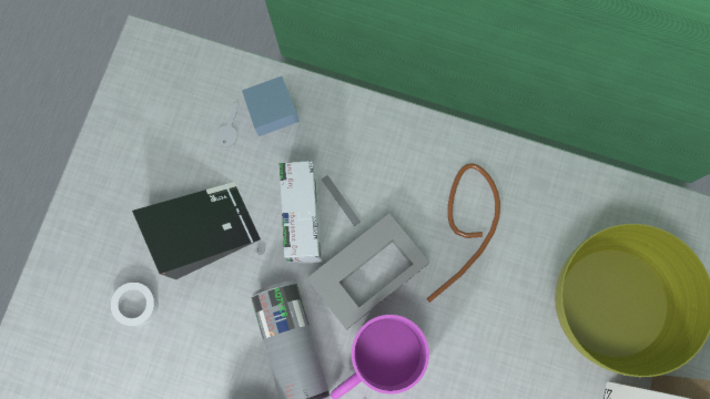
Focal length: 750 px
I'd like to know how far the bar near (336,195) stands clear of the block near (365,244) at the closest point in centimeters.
1.5 centimeters.

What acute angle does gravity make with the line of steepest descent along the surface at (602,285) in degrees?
90°.

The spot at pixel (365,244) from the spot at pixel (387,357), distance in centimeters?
12.8 centimeters.

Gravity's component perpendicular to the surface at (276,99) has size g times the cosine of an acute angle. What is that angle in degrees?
29°.

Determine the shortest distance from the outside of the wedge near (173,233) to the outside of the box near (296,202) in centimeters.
3.3 centimeters.

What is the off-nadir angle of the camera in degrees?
11°.

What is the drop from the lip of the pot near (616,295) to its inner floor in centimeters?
7.7 centimeters.

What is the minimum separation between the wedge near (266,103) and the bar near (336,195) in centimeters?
7.4 centimeters.

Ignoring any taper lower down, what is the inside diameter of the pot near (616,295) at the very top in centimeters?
15.3 centimeters.

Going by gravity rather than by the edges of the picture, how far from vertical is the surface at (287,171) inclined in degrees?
90°.

